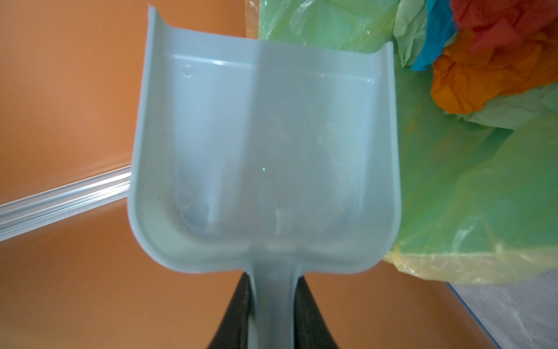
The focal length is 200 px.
Checking: how far is the paper scraps located at (471, 81) from the grey-blue dustpan located at (265, 151)? [centimeters] Just the number.
=> 21.1
Which has more distance from the camera: the surface at (204, 44) or the paper scraps located at (471, 81)?
=> paper scraps located at (471, 81)
What is the depth value of the grey-blue dustpan located at (265, 151)? [centimeters] Just the number.
=> 11.2
Depth reading at the surface at (72, 326)? [centimeters] Just the number.
=> 31.8
Tell me how far into the scene the surface at (205, 331) sits, measured from the camera. [centimeters] Just the number.
=> 33.8
